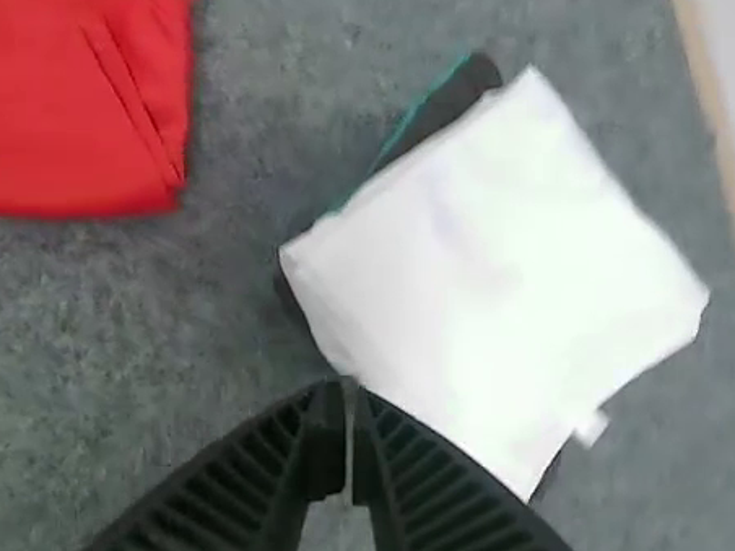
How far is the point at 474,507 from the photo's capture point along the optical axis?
0.325 feet

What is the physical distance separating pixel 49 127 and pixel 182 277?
3.11 inches

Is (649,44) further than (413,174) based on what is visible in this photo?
Yes

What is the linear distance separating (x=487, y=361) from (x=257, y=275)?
107mm

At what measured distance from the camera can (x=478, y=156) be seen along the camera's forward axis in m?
0.326

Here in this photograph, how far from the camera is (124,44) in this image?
324 mm

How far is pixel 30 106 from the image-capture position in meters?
0.302

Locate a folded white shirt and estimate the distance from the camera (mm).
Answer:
(493, 286), 316 mm

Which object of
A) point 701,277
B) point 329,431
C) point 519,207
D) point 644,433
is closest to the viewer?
point 329,431

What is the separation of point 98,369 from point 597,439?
0.828 feet

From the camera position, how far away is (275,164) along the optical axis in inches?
13.54

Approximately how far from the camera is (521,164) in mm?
334

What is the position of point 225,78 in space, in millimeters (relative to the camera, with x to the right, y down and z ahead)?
(-66, -91, 344)

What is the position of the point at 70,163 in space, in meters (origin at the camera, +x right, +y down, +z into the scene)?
(-0.119, -0.045, 0.301)

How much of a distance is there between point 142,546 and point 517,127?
285 mm

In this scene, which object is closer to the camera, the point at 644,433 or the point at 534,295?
the point at 534,295

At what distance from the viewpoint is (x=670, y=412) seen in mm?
414

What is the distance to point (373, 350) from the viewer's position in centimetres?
28.6
